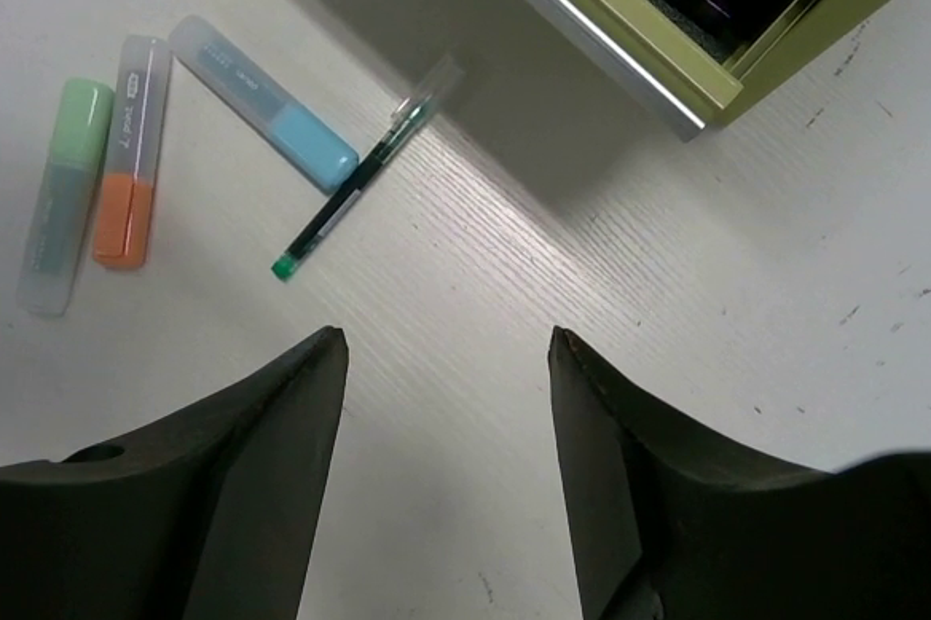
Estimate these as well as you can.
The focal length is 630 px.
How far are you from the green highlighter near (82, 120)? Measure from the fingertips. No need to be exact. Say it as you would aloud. Twenty-six centimetres.
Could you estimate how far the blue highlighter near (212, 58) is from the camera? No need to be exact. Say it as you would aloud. Thirty-one centimetres.
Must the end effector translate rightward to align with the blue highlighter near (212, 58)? No.
